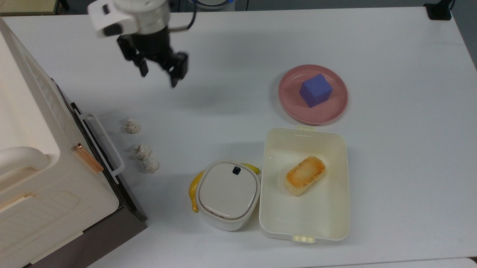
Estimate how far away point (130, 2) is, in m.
0.49
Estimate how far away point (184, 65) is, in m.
0.65
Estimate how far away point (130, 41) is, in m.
0.59
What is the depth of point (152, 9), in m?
0.51
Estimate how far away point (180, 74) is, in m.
0.66
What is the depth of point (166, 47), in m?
0.61
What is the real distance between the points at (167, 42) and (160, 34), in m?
0.04
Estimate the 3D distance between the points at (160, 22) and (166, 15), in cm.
1.7
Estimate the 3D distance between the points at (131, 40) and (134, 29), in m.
0.06
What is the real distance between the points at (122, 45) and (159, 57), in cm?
8.2
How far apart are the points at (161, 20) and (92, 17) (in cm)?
10.6
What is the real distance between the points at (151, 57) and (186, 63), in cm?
6.7
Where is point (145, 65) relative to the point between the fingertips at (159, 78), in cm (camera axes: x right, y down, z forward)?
-2.8, -2.5, -1.2
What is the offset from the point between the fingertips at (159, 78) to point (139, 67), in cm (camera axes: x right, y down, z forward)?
-3.6, -1.9, -2.9
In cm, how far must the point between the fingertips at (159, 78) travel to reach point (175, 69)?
6.5
